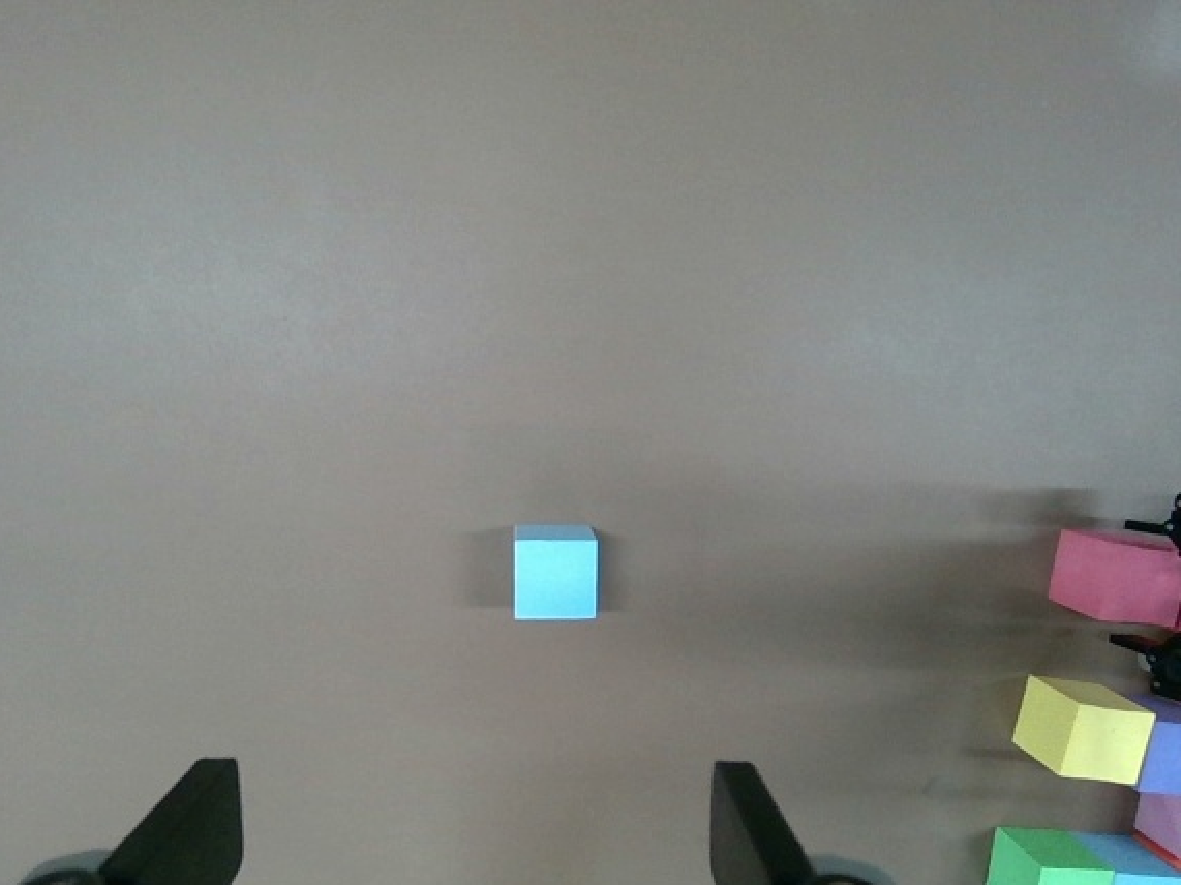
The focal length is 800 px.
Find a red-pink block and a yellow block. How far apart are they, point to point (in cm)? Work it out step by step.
Red-pink block: at (1113, 577), depth ≈ 60.1 cm
Yellow block: at (1082, 728), depth ≈ 61.2 cm
Gap across the image ≈ 11.8 cm
Depth gap = 61.2 - 60.1 = 1.1 cm
Straight-line distance = √(gap across the image² + depth gap²) = √(11.8² + 1.1²) = 11.9 cm
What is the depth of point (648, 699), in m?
0.662
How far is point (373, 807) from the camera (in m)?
0.670
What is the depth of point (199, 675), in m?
0.649
